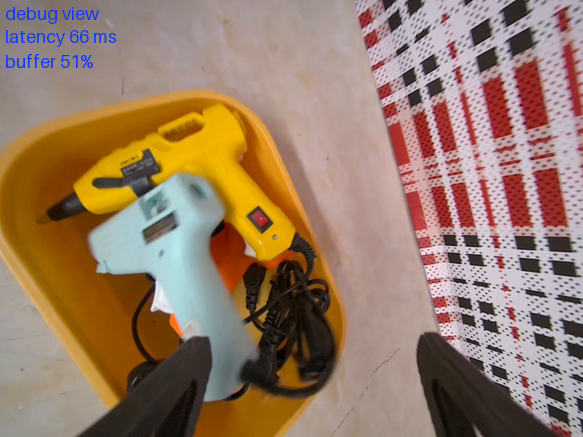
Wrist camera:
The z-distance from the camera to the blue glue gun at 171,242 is 5.8 inches.
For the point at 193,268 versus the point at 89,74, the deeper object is the point at 89,74.
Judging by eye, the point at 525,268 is 12.2 inches from the camera.
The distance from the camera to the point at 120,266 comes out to 6.2 inches.
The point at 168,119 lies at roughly 7.6 inches from the camera.
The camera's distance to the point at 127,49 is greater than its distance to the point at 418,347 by 5.0 inches.
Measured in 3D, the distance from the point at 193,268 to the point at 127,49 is 7.8 inches.
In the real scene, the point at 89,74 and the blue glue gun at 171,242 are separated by 6.4 inches, point to point.
